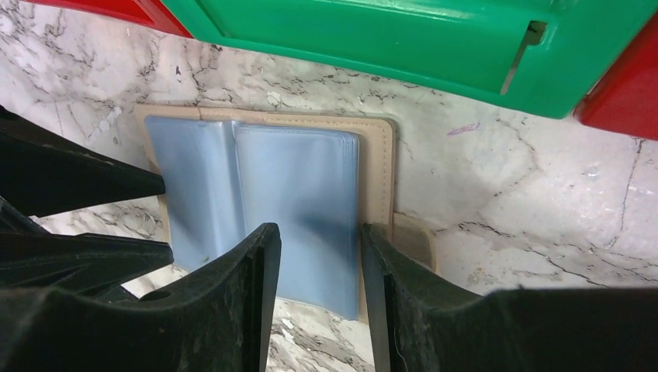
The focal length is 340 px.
Given the surface at (331, 228) and the surface at (174, 19), the farther one from the lens is the surface at (331, 228).
Given the surface at (616, 88) and the surface at (338, 252), the farther one from the lens is the surface at (338, 252).
Given the surface at (229, 304) and the surface at (309, 181), the farther one from the lens is the surface at (309, 181).
The surface at (64, 180) has a depth from the camera of 0.175 m.
